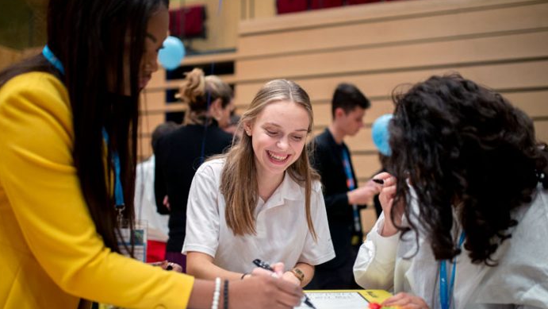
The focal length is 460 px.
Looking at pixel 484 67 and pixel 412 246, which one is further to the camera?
pixel 484 67

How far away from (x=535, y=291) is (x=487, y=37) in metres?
4.33

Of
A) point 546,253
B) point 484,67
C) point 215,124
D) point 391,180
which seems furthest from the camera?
point 484,67

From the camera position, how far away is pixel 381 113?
5074mm

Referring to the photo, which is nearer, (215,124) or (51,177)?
(51,177)

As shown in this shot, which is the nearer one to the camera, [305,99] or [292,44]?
[305,99]

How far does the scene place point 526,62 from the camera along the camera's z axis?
4.65m

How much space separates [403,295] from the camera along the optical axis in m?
1.06

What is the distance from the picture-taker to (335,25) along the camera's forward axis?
17.4ft

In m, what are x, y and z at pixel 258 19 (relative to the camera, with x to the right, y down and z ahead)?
(-0.19, -1.66, 5.65)

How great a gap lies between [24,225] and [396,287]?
36.4 inches

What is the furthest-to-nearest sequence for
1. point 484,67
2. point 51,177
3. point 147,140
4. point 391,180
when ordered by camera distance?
point 147,140
point 484,67
point 391,180
point 51,177

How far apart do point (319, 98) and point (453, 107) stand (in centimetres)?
446

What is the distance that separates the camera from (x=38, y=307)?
93 cm

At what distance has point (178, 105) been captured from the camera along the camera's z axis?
238 inches

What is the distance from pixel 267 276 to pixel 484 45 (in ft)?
15.0

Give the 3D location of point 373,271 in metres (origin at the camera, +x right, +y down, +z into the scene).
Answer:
(0.28, 0.33, 1.30)

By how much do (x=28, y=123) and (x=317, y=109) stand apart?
4671 millimetres

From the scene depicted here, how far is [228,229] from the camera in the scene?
1.42m

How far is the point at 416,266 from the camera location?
45.7 inches

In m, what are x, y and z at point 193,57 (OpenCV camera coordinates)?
(-1.07, -1.27, 6.04)

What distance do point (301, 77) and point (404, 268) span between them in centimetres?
440

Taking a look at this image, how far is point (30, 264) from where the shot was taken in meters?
0.92
